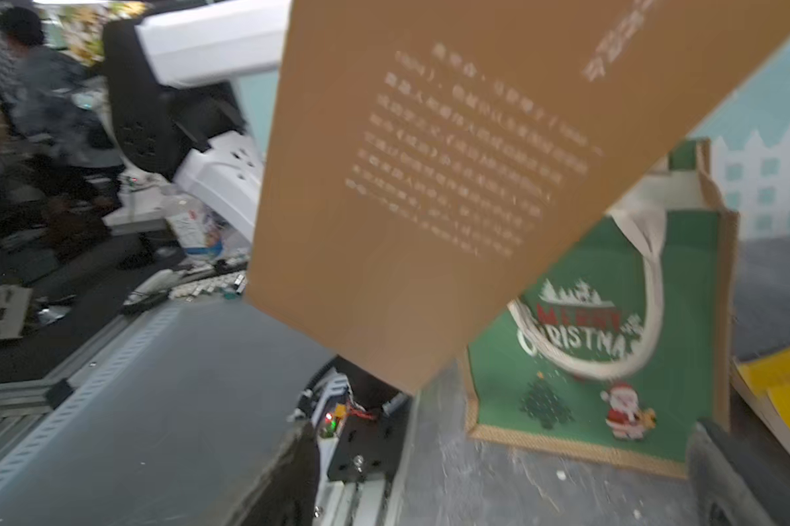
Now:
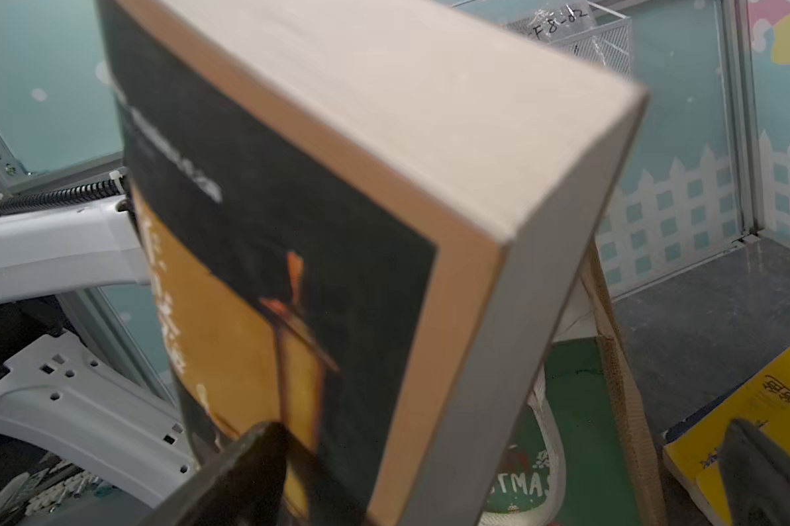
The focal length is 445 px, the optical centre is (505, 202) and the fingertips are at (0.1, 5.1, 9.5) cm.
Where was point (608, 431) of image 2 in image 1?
[705, 304]
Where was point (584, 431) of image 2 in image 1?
[684, 306]
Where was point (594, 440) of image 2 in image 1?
[689, 312]
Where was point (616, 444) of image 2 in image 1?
[709, 318]
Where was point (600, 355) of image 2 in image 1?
[719, 229]
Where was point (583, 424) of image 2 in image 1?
[685, 299]
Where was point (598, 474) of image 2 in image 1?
[683, 346]
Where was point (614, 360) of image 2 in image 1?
[732, 237]
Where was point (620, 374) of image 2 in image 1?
[732, 254]
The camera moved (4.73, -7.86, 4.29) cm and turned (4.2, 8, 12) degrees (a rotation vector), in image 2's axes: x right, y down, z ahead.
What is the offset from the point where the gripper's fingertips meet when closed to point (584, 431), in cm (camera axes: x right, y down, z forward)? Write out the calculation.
In image 1: (684, 306)
Lens distortion: small
Corrected for the turn = (684, 306) rotated by (-4.2, -8, -12) degrees = (638, 303)
Disparity in y = 303 - 431 = -128 px
Pixels from centre = 303 - 202 = 101 px
Depth = (focal length * move down - pixels from centre * move ahead) / disparity = (445 * (-7.86) - 101 * 4.29) / (-128) = (-3497.7 - 433.29) / (-128) = -3930.99 / (-128) = 30.7 cm
Right of the camera ≈ 5.5 cm
Down from the camera ≈ 14.8 cm
Offset = (right, down, depth) - fingertips = (5.5, 14.8, 30.7) - (0.1, 5.1, 9.5) = (5.4, 9.7, 21.2) cm
Between the fingers? no
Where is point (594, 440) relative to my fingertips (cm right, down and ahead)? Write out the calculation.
In image 1: (689, 312)
Lens distortion: small
Corrected for the turn = (689, 312) rotated by (-4.2, -8, -12) degrees = (644, 307)
Disparity in y = 307 - 440 = -133 px
Pixels from centre = 307 - 202 = 105 px
Depth = (focal length * move down - pixels from centre * move ahead) / disparity = (445 * (-7.86) - 105 * 4.29) / (-133) = (-3497.7 - 450.45) / (-133) = -3948.15 / (-133) = 29.7 cm
Right of the camera ≈ 6.0 cm
Down from the camera ≈ 14.9 cm
Offset = (right, down, depth) - fingertips = (6.0, 14.9, 29.7) - (0.1, 5.1, 9.5) = (5.9, 9.8, 20.2) cm
Between the fingers? no
